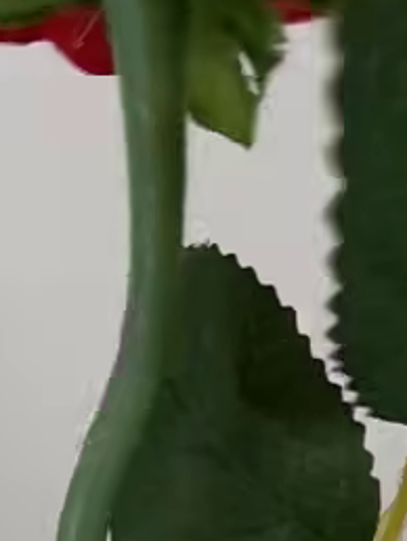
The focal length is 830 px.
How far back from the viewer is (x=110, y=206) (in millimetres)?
386

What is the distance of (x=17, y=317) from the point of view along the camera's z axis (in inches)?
15.53

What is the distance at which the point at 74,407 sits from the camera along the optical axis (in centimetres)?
39.6

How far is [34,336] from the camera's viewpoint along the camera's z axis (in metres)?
0.395

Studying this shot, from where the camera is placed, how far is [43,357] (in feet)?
1.295

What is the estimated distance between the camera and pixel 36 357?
0.395 metres

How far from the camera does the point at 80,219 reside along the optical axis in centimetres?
38.8

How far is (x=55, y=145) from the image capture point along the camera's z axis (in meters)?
0.386

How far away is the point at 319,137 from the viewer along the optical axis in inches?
14.73

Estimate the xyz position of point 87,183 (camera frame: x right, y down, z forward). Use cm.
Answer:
(-5.3, -3.8, 38.6)
